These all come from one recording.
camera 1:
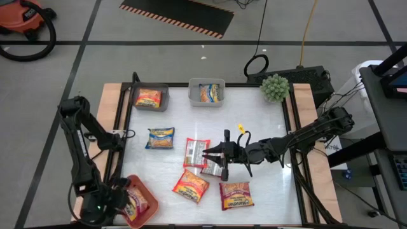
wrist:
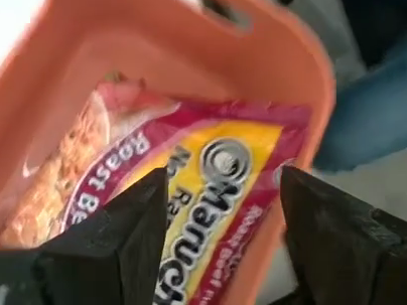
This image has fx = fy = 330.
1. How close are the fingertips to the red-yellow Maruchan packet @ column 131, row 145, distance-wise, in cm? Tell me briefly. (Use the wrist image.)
The red-yellow Maruchan packet @ column 131, row 145 lies roughly 6.2 centimetres from the fingertips.
